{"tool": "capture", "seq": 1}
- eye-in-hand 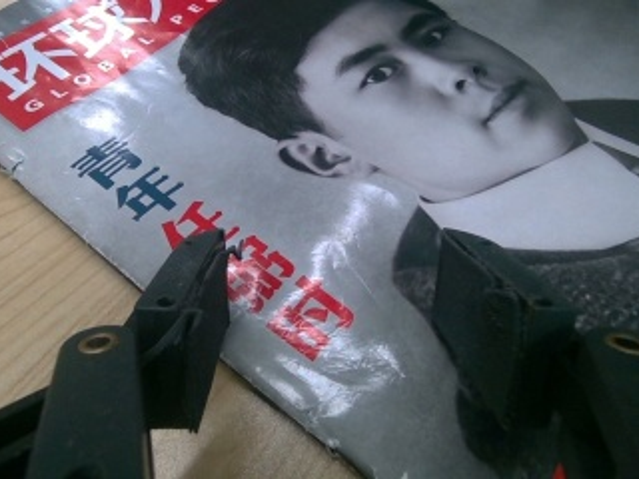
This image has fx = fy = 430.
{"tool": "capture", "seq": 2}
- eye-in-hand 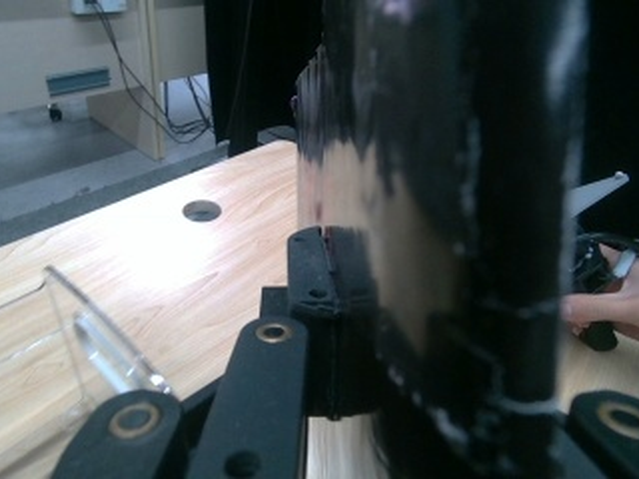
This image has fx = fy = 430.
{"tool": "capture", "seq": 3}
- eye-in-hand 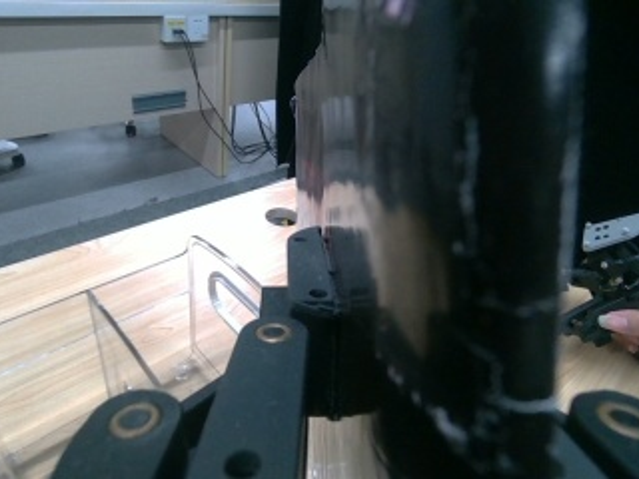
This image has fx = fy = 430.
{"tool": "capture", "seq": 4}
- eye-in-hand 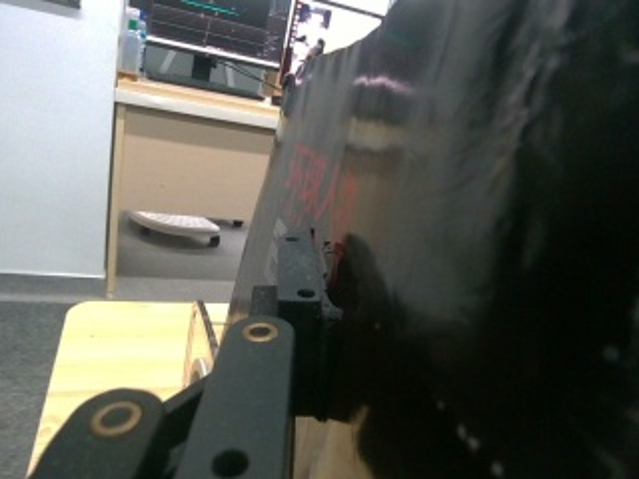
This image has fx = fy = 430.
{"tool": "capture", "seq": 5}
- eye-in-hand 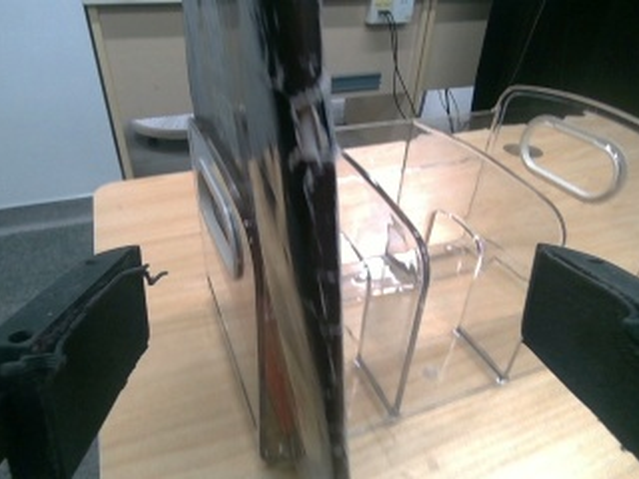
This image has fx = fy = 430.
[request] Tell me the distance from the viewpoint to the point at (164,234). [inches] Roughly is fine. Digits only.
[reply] 15
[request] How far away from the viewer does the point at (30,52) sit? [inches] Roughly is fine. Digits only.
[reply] 46
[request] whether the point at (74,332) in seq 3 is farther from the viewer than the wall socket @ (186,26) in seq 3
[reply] no
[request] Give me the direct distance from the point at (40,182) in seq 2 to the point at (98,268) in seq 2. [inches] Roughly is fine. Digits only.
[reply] 53
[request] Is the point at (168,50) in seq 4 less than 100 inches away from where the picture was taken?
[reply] yes
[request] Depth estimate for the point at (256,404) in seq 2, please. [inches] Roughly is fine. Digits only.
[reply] 2
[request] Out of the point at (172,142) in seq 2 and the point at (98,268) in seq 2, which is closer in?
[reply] point at (98,268) in seq 2
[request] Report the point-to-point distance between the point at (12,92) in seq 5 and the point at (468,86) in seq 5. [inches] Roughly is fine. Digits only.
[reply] 67
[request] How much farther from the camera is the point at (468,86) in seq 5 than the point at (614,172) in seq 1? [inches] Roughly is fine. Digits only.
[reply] 70
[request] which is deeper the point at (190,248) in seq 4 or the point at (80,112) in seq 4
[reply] point at (190,248) in seq 4
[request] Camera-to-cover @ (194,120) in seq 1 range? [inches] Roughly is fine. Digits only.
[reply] 5
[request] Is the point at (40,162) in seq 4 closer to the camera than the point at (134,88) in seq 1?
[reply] no
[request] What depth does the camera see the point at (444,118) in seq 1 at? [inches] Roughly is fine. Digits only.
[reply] 6
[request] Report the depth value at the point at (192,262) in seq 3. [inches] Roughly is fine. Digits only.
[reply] 13
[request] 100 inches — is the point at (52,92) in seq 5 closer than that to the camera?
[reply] yes
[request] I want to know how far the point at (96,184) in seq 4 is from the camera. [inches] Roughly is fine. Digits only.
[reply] 52
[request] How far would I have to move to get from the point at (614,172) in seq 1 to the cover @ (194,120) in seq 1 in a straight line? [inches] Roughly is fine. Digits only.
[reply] 5
